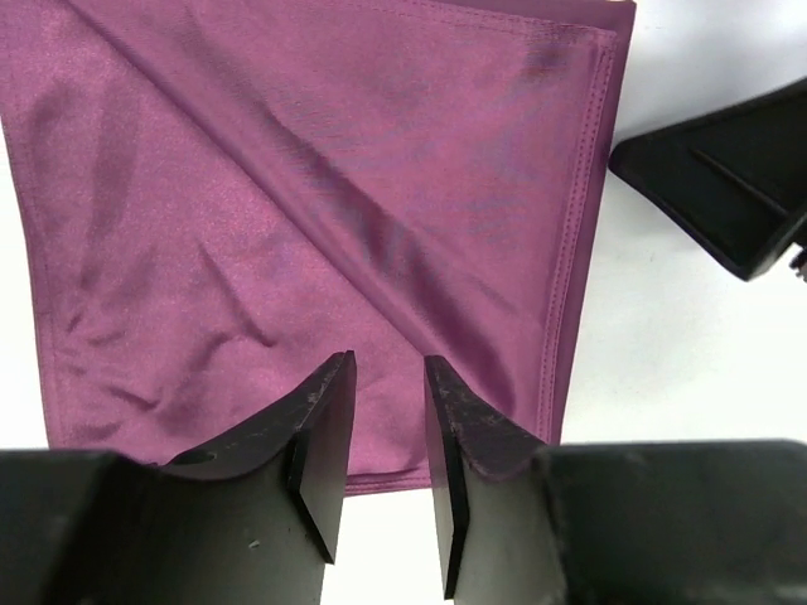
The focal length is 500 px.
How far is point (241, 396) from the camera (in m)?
0.24
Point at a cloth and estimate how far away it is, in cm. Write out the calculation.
Pixel: (265, 185)
Edge pixels: (28, 247), (590, 247)
Apparent span = 590 - 28 = 562 px
Physical span ≈ 25.6 cm
Distance = focal length · physical span / apparent span = 500 · 25.6 / 562 = 22.8 cm
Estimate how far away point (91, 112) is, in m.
0.19
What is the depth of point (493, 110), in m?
0.22
